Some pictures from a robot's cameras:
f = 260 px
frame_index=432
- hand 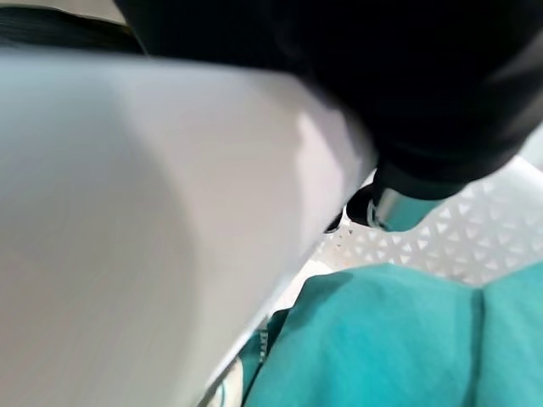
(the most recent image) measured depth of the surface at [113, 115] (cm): 5
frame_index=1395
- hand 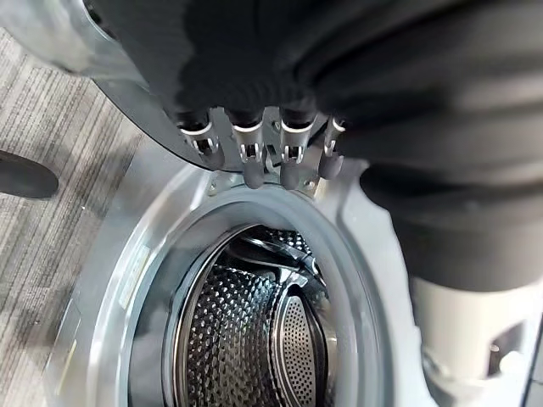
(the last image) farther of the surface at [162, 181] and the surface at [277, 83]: surface at [162, 181]
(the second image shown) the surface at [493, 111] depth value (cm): 5
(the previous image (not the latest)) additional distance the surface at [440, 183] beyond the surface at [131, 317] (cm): 4
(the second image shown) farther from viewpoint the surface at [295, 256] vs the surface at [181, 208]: surface at [295, 256]
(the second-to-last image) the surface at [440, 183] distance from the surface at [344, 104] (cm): 4
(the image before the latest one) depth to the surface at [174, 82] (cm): 5
